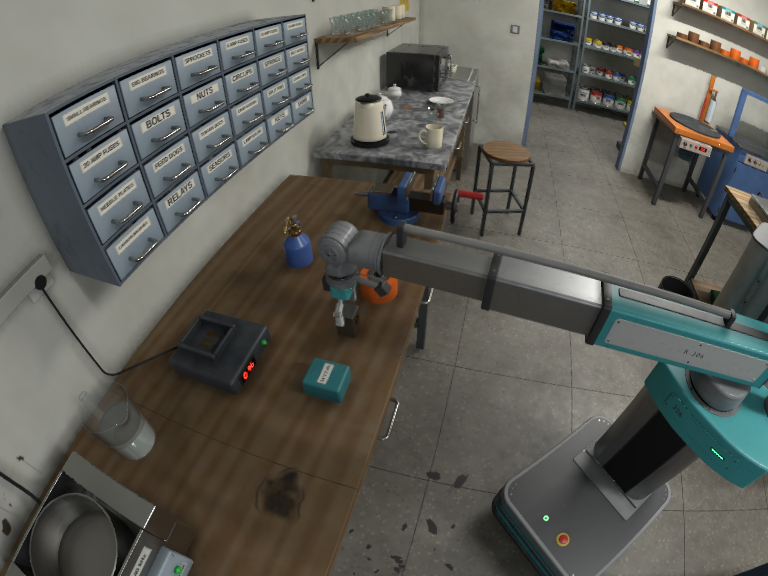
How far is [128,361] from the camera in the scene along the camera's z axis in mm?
868

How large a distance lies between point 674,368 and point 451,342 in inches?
54.53

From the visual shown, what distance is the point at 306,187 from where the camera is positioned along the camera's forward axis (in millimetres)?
1468

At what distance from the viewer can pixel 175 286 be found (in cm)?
104.9

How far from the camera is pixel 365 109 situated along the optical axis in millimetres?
1612

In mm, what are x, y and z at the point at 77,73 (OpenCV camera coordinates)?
(-629, -440, 565)

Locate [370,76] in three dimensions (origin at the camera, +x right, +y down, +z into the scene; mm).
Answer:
(-85, -1335, 2280)

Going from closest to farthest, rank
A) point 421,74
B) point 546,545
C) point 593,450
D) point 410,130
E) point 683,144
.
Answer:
point 546,545, point 593,450, point 410,130, point 421,74, point 683,144

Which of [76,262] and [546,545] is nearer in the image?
[76,262]

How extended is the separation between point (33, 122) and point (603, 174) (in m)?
4.199

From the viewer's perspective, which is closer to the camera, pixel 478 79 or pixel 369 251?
pixel 369 251

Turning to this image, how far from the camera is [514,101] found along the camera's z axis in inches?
136.27

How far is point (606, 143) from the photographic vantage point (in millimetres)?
4123

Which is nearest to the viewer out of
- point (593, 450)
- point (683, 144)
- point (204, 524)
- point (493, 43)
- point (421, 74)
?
point (204, 524)

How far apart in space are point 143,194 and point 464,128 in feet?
9.057

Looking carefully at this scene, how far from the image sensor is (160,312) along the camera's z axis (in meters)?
1.000

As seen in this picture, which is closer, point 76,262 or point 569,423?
point 76,262

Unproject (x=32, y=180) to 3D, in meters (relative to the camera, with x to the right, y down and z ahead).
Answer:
(-0.634, -0.194, 0.504)

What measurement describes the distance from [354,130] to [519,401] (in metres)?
1.458

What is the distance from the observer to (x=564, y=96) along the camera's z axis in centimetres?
494.5

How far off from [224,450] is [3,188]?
67.5 centimetres

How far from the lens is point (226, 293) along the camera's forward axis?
1.048m

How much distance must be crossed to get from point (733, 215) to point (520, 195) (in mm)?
2285
